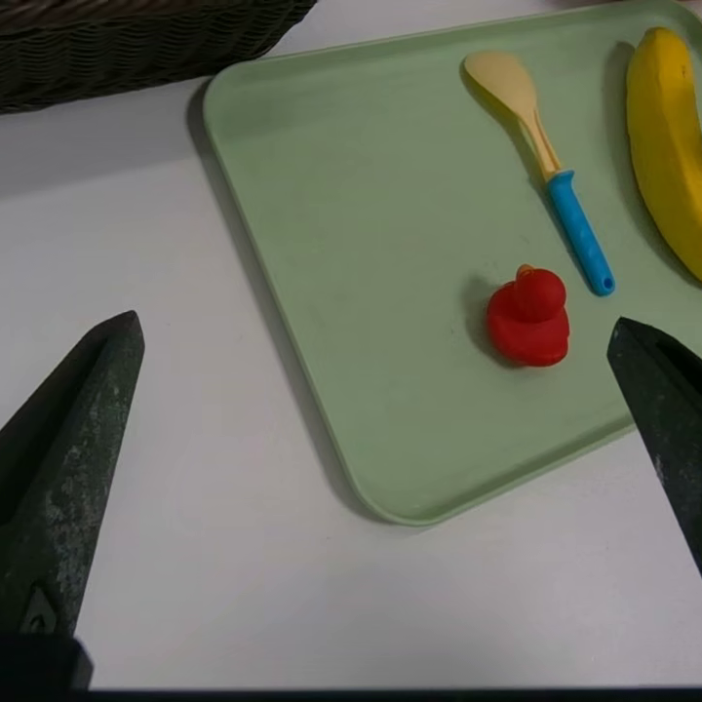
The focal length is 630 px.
Input: Would a ruler show the duck at 527,316 as wider than 2 cm?
Output: yes
